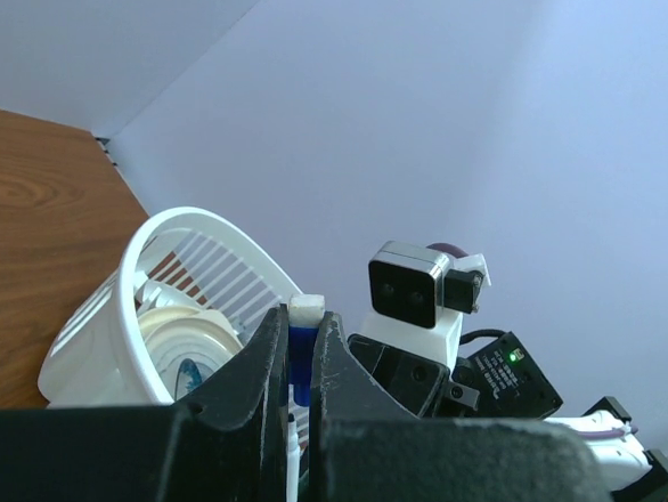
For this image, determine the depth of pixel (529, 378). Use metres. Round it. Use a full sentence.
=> Pixel (529, 378) has a depth from the camera of 0.28 metres.
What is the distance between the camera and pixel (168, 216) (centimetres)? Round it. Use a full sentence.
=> The distance between the lens and pixel (168, 216) is 50 centimetres.
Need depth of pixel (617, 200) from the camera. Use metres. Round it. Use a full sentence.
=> In this image, the depth of pixel (617, 200) is roughly 0.69 metres.
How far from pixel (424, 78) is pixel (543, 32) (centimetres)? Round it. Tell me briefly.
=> Straight-line distance, pixel (543, 32) to pixel (424, 78): 19 centimetres.
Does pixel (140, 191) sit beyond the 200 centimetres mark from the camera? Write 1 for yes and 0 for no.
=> 0
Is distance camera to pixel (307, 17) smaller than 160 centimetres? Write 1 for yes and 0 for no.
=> 1
